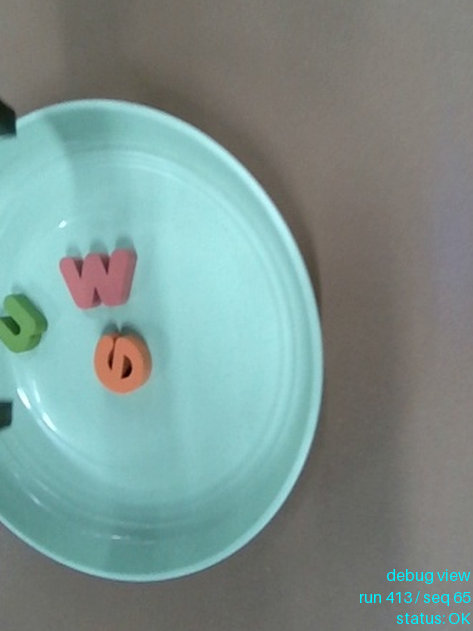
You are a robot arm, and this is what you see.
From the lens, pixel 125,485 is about 25.1cm away.
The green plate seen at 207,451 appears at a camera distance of 23.4cm.
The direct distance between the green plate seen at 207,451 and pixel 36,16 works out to 20.9cm.
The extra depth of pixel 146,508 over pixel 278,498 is 4.2cm.
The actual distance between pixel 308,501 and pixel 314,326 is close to 8.1cm.
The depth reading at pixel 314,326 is 19.2cm.
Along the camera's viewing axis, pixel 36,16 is 24.3cm out.
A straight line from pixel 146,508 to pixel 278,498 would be 7.2cm long.
